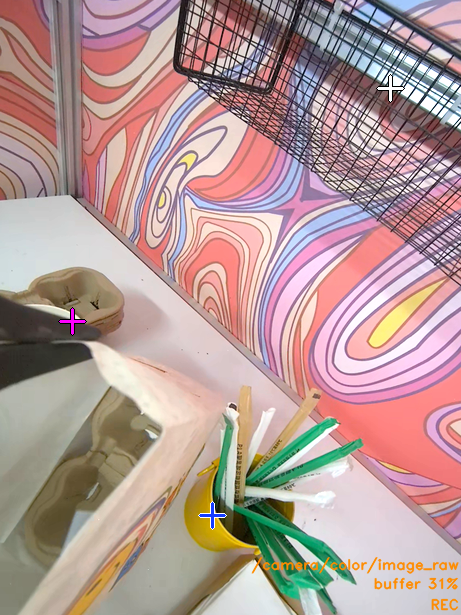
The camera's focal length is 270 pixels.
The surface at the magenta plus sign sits 82 millimeters from the camera.
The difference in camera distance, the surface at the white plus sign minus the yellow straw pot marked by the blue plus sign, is 51 millimeters.
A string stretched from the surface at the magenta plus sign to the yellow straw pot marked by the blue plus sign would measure 291 millimeters.
